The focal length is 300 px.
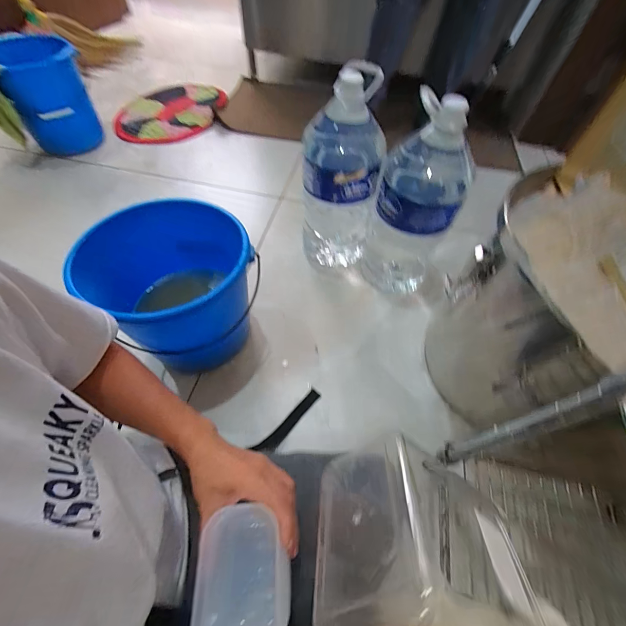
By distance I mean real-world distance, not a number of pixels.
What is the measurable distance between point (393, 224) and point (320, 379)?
1.140 feet

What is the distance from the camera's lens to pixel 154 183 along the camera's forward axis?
1107mm

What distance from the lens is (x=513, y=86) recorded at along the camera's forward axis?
3.424ft

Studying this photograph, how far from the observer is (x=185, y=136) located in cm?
120.7

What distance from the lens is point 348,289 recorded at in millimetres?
759

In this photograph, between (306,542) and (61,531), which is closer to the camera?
(61,531)

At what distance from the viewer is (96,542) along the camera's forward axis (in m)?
0.207

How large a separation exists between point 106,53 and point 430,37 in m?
1.724

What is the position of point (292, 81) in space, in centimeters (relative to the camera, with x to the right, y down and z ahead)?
(-10.5, -119.0, 154.7)

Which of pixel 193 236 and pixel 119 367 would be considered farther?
pixel 193 236

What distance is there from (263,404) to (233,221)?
357mm

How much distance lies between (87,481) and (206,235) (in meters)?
0.448

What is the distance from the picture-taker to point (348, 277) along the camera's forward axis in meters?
0.779

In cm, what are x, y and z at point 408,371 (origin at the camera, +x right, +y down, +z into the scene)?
(20.6, 12.7, 65.0)

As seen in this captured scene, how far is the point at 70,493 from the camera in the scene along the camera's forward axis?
203 millimetres

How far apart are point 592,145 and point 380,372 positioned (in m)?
0.481

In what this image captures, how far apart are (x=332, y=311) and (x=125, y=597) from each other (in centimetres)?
57.0

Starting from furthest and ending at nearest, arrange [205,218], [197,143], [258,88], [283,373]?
[258,88], [197,143], [283,373], [205,218]

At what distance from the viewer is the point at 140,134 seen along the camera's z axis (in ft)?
3.842

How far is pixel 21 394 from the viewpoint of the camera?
193 mm

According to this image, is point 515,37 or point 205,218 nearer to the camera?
point 205,218

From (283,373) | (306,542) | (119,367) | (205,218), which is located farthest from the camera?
(283,373)

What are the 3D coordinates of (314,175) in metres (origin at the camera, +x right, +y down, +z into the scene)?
(0.004, -0.280, 0.611)
